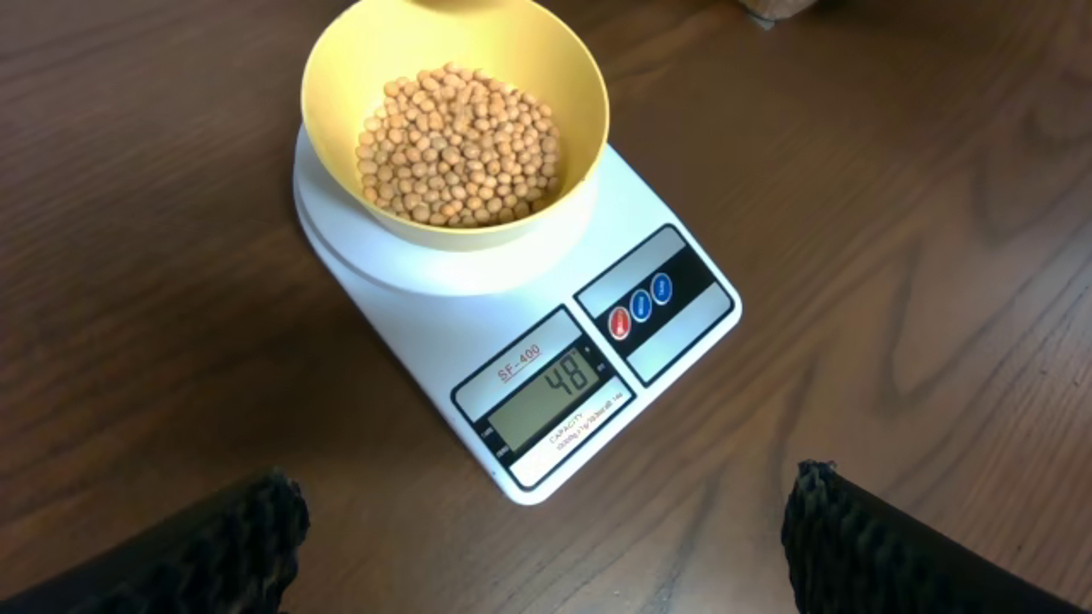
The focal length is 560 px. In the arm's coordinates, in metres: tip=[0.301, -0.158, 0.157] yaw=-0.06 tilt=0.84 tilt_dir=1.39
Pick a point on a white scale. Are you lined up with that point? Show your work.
White scale: pixel (511, 333)
Where the gripper would land if it went straight down: (495, 518)
Gap right in the image ≈ 0.002 m
Gap up in the image ≈ 0.079 m
Image right, in the arm's axes = (cos(yaw), sin(yaw)) = (cos(-0.06), sin(-0.06)) = (0.998, -0.060)
Image up, in the arm's axes = (-sin(yaw), cos(yaw)) = (0.060, 0.998)
Move = gap right × image right + gap up × image up = 0.002 × (0.998, -0.060) + 0.079 × (0.060, 0.998) = (0.007, 0.079) m
Target = tip + move = (0.301, -0.158) + (0.007, 0.079) = (0.308, -0.079) m
Length of the move = √(0.007² + 0.079²) = 0.079 m
Lined up (within 0.02 m)? 0.079 ≥ 0.02, so no
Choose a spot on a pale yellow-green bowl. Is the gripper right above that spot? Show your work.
Pale yellow-green bowl: pixel (574, 99)
Where the gripper would land if it went straight down: (495, 518)
Gap right in the image ≈ 0.023 m
Gap up in the image ≈ 0.178 m
Image right, in the arm's axes = (cos(yaw), sin(yaw)) = (cos(-0.06), sin(-0.06)) = (0.998, -0.060)
Image up, in the arm's axes = (-sin(yaw), cos(yaw)) = (0.060, 0.998)
Move = gap right × image right + gap up × image up = 0.023 × (0.998, -0.060) + 0.178 × (0.060, 0.998) = (0.034, 0.176) m
Target = tip + move = (0.301, -0.158) + (0.034, 0.176) = (0.335, 0.018) m
Length of the move = √(0.034² + 0.176²) = 0.179 m
Lined up (within 0.02 m)? 0.179 ≥ 0.02, so no
